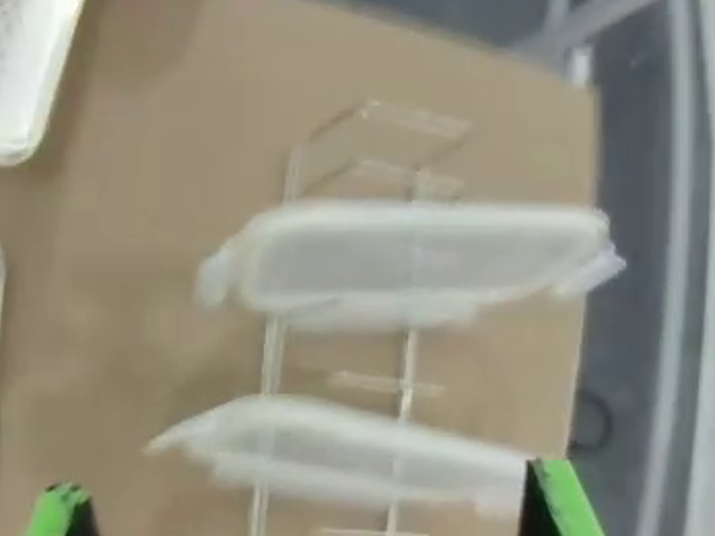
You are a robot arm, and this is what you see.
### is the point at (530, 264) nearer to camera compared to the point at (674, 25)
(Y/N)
Y

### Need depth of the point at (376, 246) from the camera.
36.2cm

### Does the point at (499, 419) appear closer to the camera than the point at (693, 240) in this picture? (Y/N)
Y

